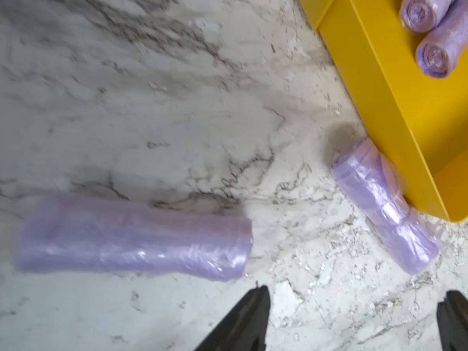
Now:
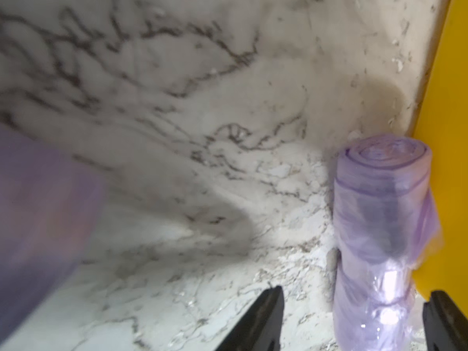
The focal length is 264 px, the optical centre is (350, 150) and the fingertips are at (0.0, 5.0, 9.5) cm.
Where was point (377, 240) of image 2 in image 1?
[366, 194]
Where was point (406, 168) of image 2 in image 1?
[351, 155]
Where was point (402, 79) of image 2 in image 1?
[343, 116]
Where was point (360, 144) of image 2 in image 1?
[338, 157]
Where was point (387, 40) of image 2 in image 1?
[322, 108]
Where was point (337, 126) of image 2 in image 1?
[324, 157]
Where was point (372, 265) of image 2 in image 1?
[375, 208]
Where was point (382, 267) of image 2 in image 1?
[379, 206]
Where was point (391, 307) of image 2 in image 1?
[403, 225]
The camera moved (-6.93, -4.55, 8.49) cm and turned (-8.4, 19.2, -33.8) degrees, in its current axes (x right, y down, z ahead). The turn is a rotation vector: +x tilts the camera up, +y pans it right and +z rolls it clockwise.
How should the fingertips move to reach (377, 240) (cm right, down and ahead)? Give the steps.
Match in image 1: (366, 194)
Lens distortion: small
Corrected for the turn = (366, 194) rotated by (8.4, -19.2, 33.8) degrees = (264, 133)
Disparity in x = 264 - 377 = -113 px
Pixels from centre = 264 - 350 = -86 px
Depth = (focal length · move right - pixels from centre · move ahead) / disparity = (264 · (-6.93) - (-86) · 8.49) / (-113) = (-1829.52 - (-730.14)) / (-113) = -1099.38 / (-113) = 9.7 cm
Right of the camera ≈ 1.0 cm
Down from the camera ≈ 3.1 cm
Offset = (right, down, depth) - fingertips = (1.0, 3.1, 9.7) - (0.0, 5.0, 9.5) = (1.0, -1.9, 0.2) cm
Between the fingers? maybe
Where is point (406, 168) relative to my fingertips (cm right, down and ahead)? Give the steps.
Match in image 1: (351, 155)
Lens distortion: small
Corrected for the turn = (351, 155) rotated by (8.4, -19.2, 33.8) degrees = (273, 90)
Disparity in x = 273 - 406 = -133 px
Pixels from centre = 273 - 350 = -77 px
Depth = (focal length · move right - pixels from centre · move ahead) / disparity = (264 · (-6.93) - (-77) · 8.49) / (-133) = (-1829.52 - (-653.73)) / (-133) = -1175.79 / (-133) = 8.8 cm
Right of the camera = (x - centre x) · depth / focal length = (406 - 350) · 8.8 / 264 = 1.9 cm
Down from the camera = (y - centre y) · depth / focal length = (168 - 150) · 8.8 / 264 = 0.6 cm
Offset = (right, down, depth) - fingertips = (1.9, 0.6, 8.8) - (0.0, 5.0, 9.5) = (1.9, -4.4, -0.7) cm
Between the fingers? no
